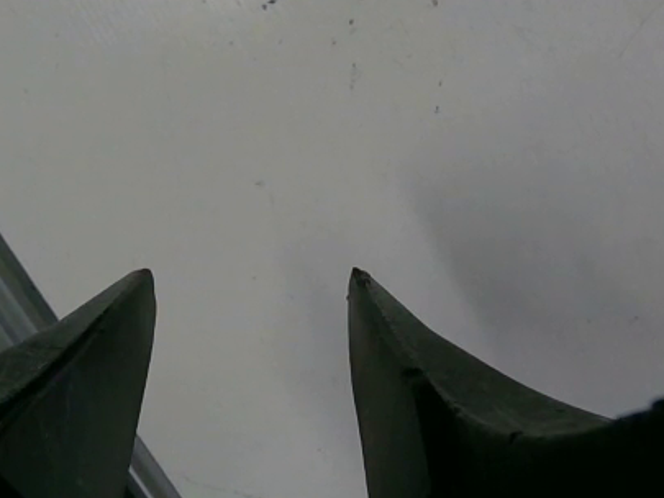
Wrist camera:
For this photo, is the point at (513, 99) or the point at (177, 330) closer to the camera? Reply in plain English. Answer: Of the point at (513, 99) and the point at (177, 330), the one in front from the camera's view is the point at (513, 99).
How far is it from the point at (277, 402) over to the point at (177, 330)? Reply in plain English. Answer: The distance separating the point at (277, 402) and the point at (177, 330) is roughly 6.0 centimetres.
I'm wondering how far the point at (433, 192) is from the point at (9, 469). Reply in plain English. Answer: The point at (433, 192) lies at a distance from the point at (9, 469) of about 21.4 centimetres.
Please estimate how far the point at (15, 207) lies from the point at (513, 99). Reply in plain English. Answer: Going straight from the point at (15, 207) to the point at (513, 99) covers 23.4 centimetres.
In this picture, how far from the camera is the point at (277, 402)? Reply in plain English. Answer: From the look of it, the point at (277, 402) is 32.0 centimetres from the camera.
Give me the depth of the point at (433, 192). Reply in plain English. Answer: From where the picture was taken, the point at (433, 192) is about 26.4 centimetres away.
